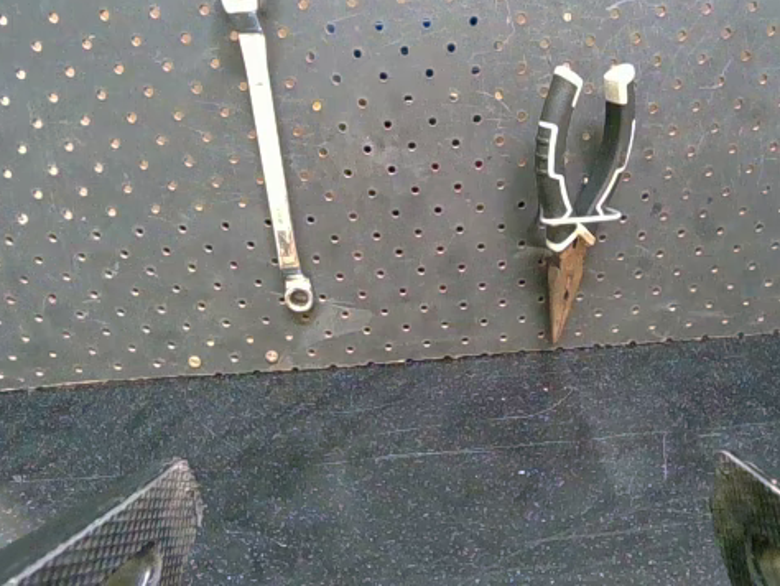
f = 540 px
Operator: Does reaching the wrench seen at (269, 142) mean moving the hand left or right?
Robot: Left, judging by the image.
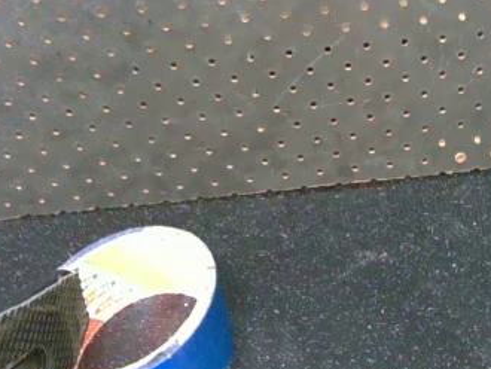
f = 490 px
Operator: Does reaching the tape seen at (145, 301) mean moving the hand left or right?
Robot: Left, judging by the image.
